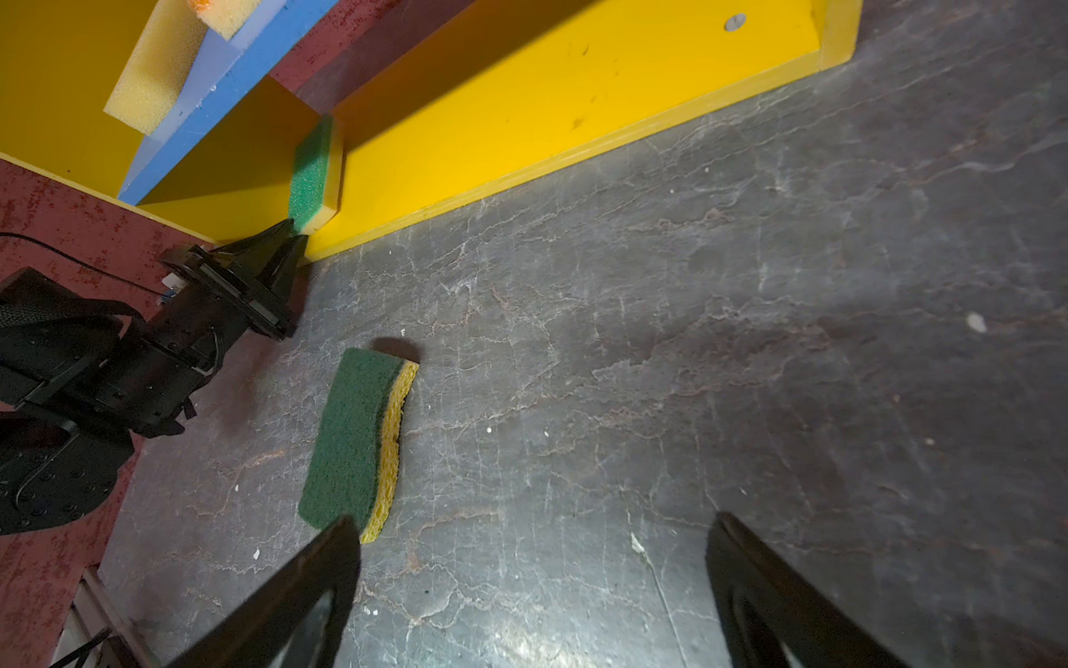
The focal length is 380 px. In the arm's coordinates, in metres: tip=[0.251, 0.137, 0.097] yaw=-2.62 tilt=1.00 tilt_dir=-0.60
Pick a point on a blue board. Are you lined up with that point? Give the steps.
Blue board: pixel (231, 65)
Spot straight below the gripper: (641, 524)
Gap right in the image ≈ -0.139 m
Gap up in the image ≈ 0.199 m
Image right, in the arm's axes = (cos(yaw), sin(yaw)) = (cos(-2.62), sin(-2.62)) = (-0.867, -0.498)
Image up, in the arm's axes = (-sin(yaw), cos(yaw)) = (0.498, -0.867)
Move = gap right × image right + gap up × image up = -0.139 × (-0.867, -0.498) + 0.199 × (0.498, -0.867) = (0.220, -0.103) m
New position = tip + move = (0.251, 0.137) + (0.220, -0.103) = (0.471, 0.034) m
Distance to move = √(0.220² + (-0.103)²) = 0.243 m
Lined up (within 0.02 m)? 0.243 ≥ 0.02, so no
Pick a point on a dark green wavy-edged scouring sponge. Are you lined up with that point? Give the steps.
Dark green wavy-edged scouring sponge: pixel (350, 485)
Spot straight below the gripper: (641, 524)
Gap right in the image ≈ -0.173 m
Gap up in the image ≈ 0.015 m
Image right, in the arm's axes = (cos(yaw), sin(yaw)) = (cos(-2.62), sin(-2.62)) = (-0.867, -0.498)
Image up, in the arm's axes = (-sin(yaw), cos(yaw)) = (0.498, -0.867)
Move = gap right × image right + gap up × image up = -0.173 × (-0.867, -0.498) + 0.015 × (0.498, -0.867) = (0.157, 0.073) m
New position = tip + move = (0.251, 0.137) + (0.157, 0.073) = (0.408, 0.210) m
Distance to move = √(0.157² + 0.073²) = 0.173 m
Lined up (within 0.02 m)? 0.173 ≥ 0.02, so no
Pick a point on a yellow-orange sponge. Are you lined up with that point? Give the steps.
Yellow-orange sponge: pixel (153, 75)
Spot straight below the gripper: (641, 524)
Gap right in the image ≈ -0.262 m
Gap up in the image ≈ 0.263 m
Image right, in the arm's axes = (cos(yaw), sin(yaw)) = (cos(-2.62), sin(-2.62)) = (-0.867, -0.498)
Image up, in the arm's axes = (-sin(yaw), cos(yaw)) = (0.498, -0.867)
Move = gap right × image right + gap up × image up = -0.262 × (-0.867, -0.498) + 0.263 × (0.498, -0.867) = (0.358, -0.098) m
New position = tip + move = (0.251, 0.137) + (0.358, -0.098) = (0.609, 0.039) m
Distance to move = √(0.358² + (-0.098)²) = 0.371 m
Lined up (within 0.02 m)? 0.371 ≥ 0.02, so no
